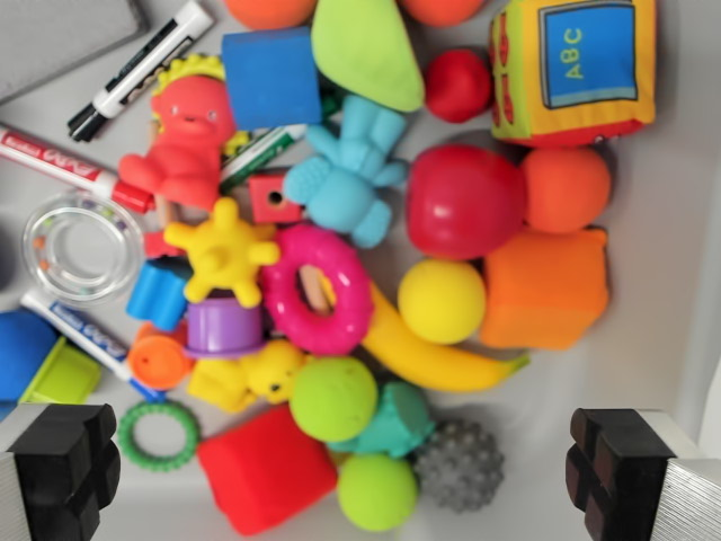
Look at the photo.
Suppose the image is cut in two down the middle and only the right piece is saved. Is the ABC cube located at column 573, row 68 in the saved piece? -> yes
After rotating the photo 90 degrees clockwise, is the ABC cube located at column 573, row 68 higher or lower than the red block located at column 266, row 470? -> lower
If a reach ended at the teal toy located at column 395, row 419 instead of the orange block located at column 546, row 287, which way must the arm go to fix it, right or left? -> right
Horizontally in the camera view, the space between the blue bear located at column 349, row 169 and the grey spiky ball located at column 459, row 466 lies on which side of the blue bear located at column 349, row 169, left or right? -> right
